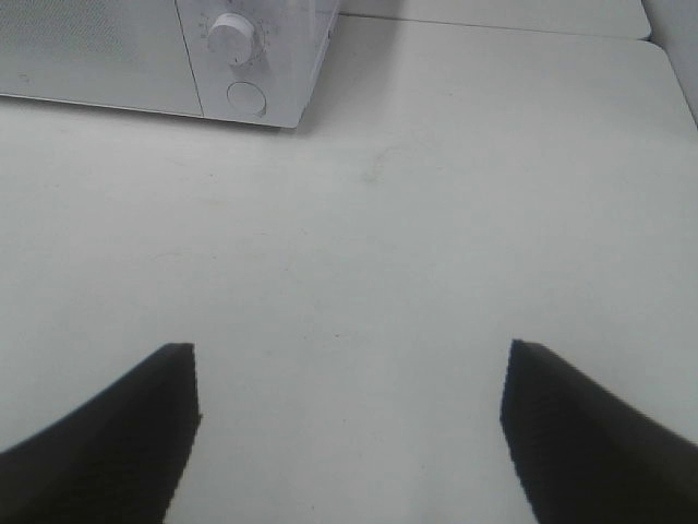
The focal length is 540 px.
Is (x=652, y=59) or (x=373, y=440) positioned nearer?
(x=373, y=440)

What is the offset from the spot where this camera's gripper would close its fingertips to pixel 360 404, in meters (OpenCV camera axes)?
(0.007, 0.079, 0.247)

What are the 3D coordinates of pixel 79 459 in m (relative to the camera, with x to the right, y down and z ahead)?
(-0.036, 0.029, 0.073)

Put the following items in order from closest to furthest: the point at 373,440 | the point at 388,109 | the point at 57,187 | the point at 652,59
the point at 373,440, the point at 57,187, the point at 388,109, the point at 652,59

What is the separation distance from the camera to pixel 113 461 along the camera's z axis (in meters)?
0.082

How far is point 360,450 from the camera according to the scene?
0.348 meters

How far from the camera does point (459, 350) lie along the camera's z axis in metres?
0.393

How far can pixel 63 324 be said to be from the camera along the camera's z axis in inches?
15.99

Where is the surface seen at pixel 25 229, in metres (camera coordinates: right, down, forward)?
(-0.273, -0.009, 0.463)

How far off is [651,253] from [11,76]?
60.4 centimetres

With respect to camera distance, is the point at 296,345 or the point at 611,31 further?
the point at 611,31

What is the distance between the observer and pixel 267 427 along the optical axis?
1.174 ft

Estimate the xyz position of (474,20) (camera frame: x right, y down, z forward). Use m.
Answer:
(0.157, -0.276, 0.688)

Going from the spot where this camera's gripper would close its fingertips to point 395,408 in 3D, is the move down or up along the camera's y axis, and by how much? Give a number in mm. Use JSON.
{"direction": "down", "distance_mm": 81}

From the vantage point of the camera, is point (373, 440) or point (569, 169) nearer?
point (373, 440)

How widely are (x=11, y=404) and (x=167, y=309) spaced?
4.53 inches

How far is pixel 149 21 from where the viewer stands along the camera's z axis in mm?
460

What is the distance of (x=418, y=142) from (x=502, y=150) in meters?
0.082

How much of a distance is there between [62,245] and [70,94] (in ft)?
0.560

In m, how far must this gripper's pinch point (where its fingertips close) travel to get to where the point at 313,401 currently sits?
0.261

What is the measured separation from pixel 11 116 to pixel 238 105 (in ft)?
0.795

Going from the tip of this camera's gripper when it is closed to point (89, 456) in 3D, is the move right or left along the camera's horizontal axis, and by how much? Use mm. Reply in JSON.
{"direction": "left", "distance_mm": 35}

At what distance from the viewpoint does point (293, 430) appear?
14.04 inches

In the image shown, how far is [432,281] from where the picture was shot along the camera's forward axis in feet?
1.418

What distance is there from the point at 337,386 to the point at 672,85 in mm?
507

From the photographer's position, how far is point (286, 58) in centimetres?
46.5

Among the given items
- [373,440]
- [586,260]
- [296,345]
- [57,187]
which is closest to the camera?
[373,440]
